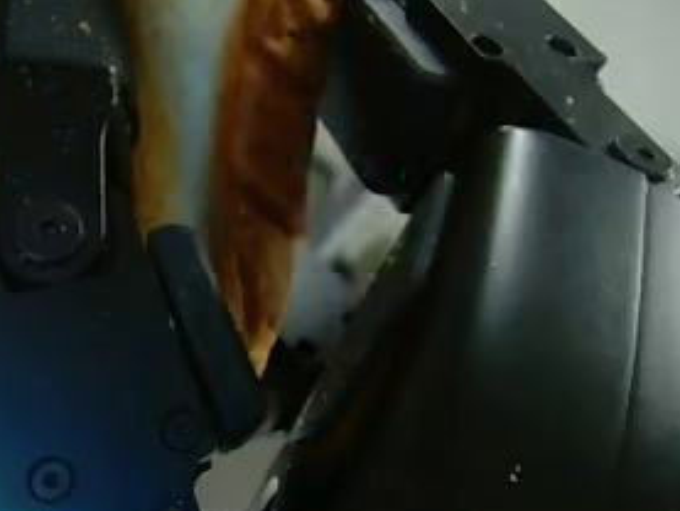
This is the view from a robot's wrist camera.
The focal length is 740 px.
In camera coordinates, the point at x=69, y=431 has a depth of 3 in.
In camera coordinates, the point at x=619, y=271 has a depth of 3 in.
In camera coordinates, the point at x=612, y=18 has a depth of 118 in.
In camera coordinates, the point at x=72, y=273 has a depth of 3 in.
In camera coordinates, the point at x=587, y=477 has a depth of 2 in.
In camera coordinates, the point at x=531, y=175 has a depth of 3 in.
